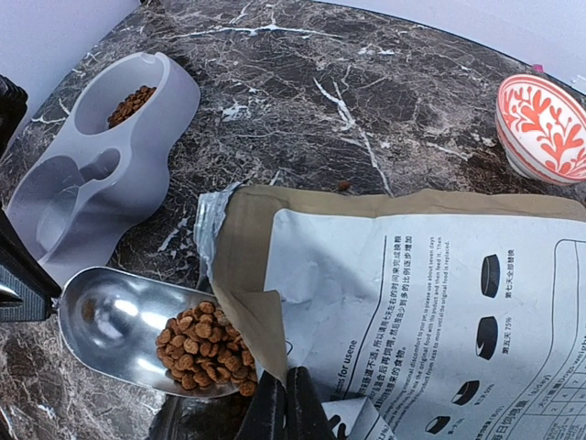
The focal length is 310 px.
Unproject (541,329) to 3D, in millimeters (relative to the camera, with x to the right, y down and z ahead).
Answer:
(103, 44, 92)

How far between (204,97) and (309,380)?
12.91 inches

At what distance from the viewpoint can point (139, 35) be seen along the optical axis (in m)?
0.434

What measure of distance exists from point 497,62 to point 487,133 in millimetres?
133

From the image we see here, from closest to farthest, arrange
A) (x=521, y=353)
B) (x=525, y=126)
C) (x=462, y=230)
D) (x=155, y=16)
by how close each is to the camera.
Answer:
(x=521, y=353) < (x=462, y=230) < (x=525, y=126) < (x=155, y=16)

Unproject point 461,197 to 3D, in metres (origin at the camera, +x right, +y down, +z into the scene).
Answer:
(0.080, -0.010, 0.127)

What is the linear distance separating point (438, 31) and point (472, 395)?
1.376ft

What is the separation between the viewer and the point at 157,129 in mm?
283

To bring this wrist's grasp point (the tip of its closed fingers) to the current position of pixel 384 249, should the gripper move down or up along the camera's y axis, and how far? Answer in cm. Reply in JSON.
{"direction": "up", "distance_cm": 3.9}

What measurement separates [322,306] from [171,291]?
79 millimetres

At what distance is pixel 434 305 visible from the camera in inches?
4.54

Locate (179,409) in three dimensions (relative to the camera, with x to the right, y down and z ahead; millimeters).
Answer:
(-81, 144, 201)

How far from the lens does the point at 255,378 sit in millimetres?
145

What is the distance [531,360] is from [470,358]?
0.028 m

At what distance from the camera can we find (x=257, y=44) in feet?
1.178

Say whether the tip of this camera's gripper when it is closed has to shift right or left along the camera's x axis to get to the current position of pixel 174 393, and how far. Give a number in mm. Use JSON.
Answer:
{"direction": "left", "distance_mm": 60}

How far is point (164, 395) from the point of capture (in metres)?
0.213

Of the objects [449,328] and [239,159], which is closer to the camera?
[449,328]

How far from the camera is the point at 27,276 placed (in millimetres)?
126

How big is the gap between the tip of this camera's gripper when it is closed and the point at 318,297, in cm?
5.1

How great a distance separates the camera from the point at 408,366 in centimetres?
10.8

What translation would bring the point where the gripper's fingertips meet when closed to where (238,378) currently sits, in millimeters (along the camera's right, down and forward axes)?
(-24, 28, 51)

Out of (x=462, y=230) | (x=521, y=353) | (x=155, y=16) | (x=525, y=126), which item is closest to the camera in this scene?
(x=521, y=353)

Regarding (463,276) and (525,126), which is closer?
(463,276)

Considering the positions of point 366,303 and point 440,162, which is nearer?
point 366,303

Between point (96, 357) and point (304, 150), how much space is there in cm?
23.2

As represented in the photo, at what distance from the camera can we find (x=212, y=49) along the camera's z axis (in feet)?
1.215
